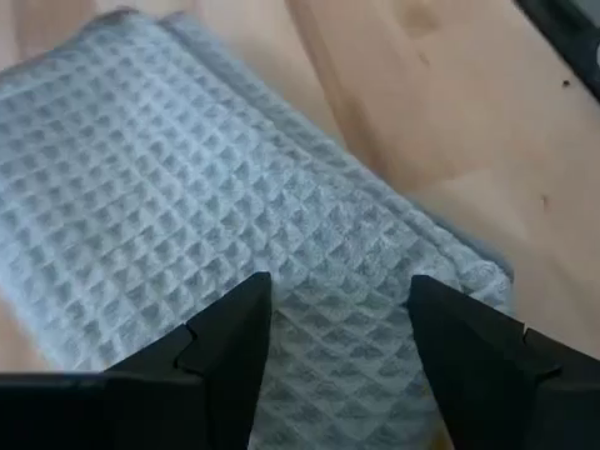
[request] What distance is the spot at pixel (530, 209) from the camera at, in inches? Digits only.
[reply] 5.6
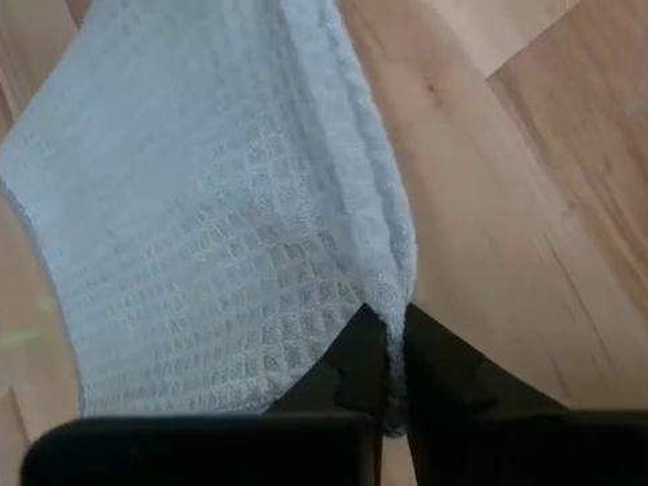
[request] What distance is the spot at pixel (278, 186) from the camera at, in inches? Digits only.
[reply] 4.7
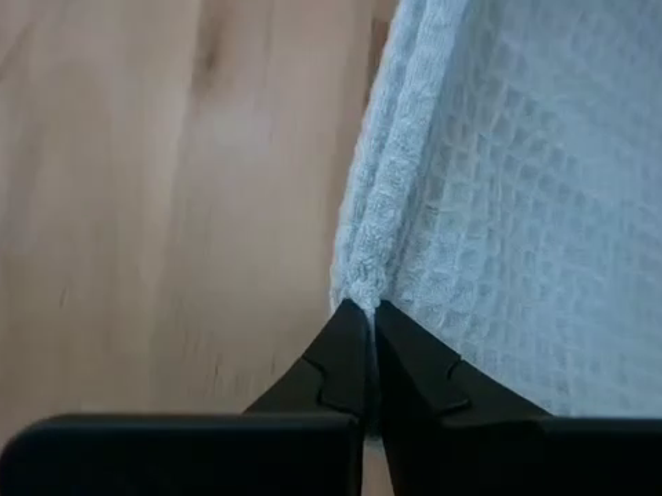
[request] What distance is the spot at pixel (95, 445) from the camera at, in inches? Digits only.
[reply] 1.3
